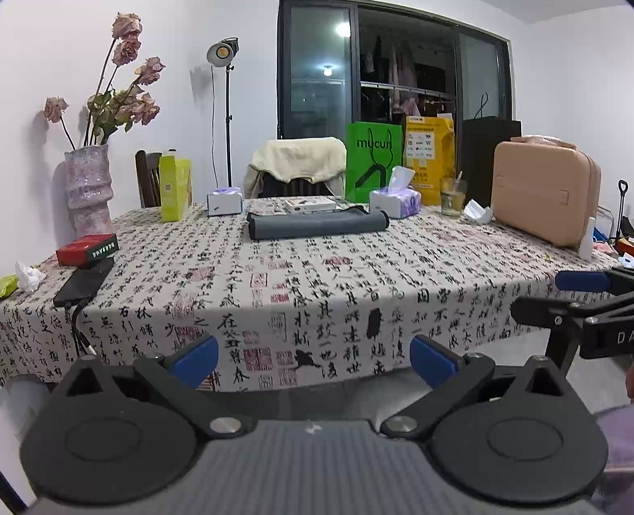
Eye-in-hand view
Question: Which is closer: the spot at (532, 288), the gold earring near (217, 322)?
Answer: No gold earring in view, so I can't say.

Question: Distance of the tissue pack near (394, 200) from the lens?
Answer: 28.6 inches

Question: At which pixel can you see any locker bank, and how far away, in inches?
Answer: I can't see the locker bank here.

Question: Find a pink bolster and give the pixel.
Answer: I don't see a pink bolster.

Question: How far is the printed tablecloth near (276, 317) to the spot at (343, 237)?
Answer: 11.1 inches

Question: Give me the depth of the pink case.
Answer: 21.7 inches

